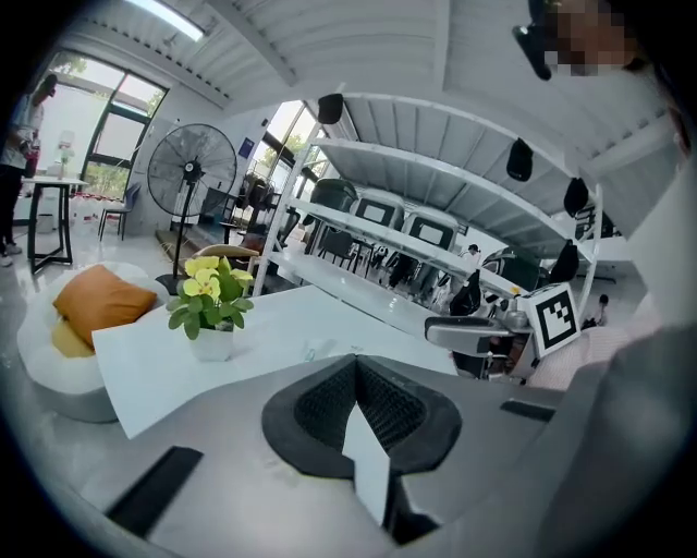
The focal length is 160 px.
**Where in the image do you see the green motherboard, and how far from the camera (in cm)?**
This photo doesn't show any green motherboard.

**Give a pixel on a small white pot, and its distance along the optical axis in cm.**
(212, 344), 18.2 centimetres

